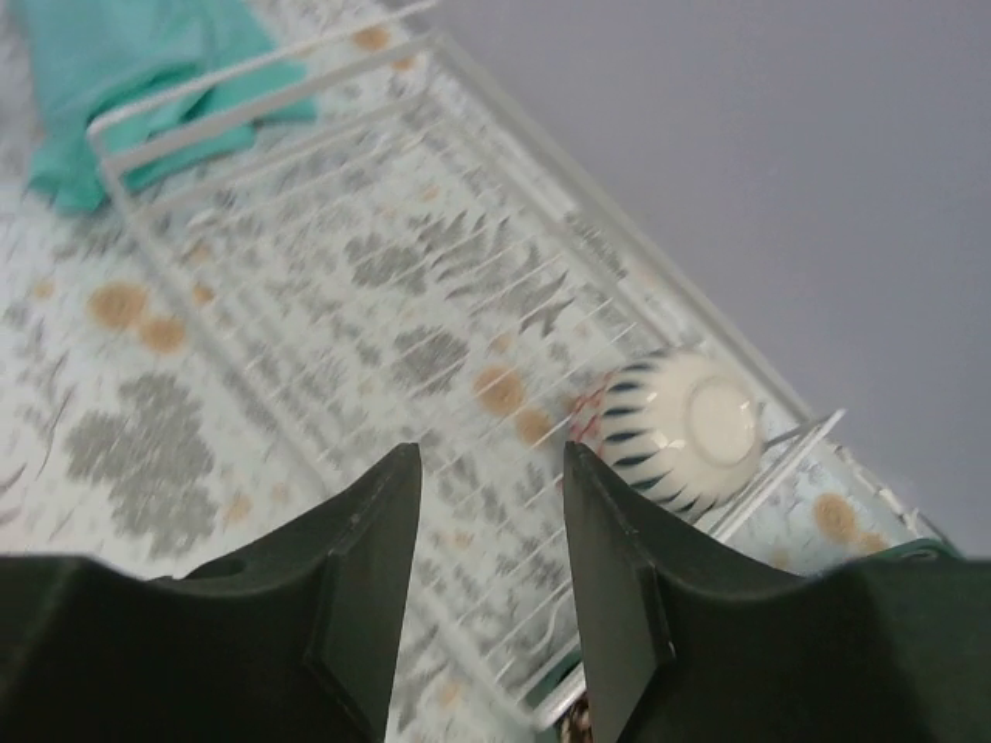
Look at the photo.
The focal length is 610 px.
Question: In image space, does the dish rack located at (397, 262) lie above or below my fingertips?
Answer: above

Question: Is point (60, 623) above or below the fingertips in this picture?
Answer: below

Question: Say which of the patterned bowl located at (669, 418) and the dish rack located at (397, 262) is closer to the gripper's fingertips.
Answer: the patterned bowl

